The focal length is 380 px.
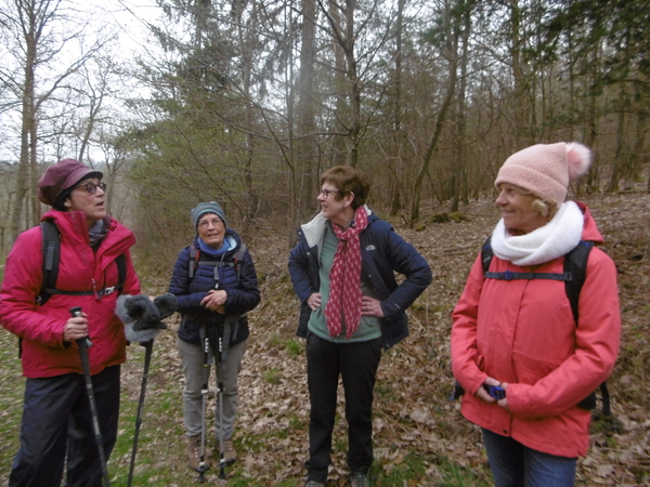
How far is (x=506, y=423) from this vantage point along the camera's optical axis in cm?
181

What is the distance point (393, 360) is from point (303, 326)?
87.2 inches

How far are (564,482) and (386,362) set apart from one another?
10.3 feet

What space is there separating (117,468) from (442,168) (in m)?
16.2

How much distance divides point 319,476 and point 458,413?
5.40 ft

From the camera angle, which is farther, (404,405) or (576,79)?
(576,79)

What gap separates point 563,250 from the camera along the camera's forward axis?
5.46 feet

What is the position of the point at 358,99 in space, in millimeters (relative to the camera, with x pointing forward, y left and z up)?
(6055, -521, 2279)

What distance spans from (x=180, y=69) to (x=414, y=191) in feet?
25.9

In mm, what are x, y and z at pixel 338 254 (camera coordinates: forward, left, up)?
(2740, -97, -81)

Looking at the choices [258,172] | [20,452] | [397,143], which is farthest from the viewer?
[397,143]

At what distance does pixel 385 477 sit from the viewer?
308 centimetres

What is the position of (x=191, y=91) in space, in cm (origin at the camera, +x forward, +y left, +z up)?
(661, 230, 262)

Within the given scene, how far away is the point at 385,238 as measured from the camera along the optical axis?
2.75 metres

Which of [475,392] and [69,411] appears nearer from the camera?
[475,392]

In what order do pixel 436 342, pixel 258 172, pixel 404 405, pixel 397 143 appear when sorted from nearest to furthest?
1. pixel 404 405
2. pixel 436 342
3. pixel 258 172
4. pixel 397 143

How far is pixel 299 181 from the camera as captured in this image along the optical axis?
850 centimetres

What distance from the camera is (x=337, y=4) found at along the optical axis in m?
5.68

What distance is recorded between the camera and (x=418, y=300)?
6031 millimetres

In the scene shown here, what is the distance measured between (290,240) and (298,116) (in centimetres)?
259

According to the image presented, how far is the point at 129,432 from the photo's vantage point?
4.17m

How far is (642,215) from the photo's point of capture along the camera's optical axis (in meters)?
8.73

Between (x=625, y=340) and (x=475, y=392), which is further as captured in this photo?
(x=625, y=340)
